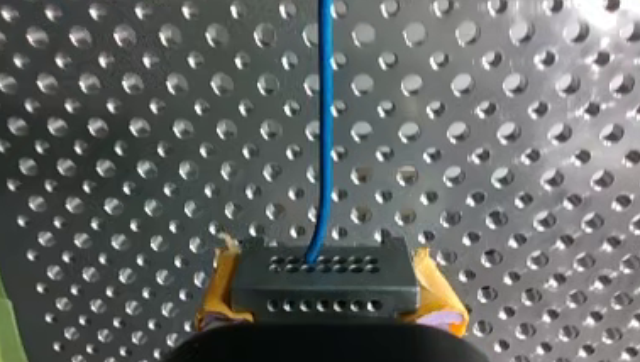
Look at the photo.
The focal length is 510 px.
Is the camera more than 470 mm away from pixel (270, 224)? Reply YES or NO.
NO

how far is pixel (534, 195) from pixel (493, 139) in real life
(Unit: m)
0.032 m

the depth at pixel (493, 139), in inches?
8.5 in

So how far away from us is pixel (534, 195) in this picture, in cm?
22.2 cm

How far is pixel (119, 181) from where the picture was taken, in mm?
243 mm

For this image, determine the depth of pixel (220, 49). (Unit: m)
0.215 m

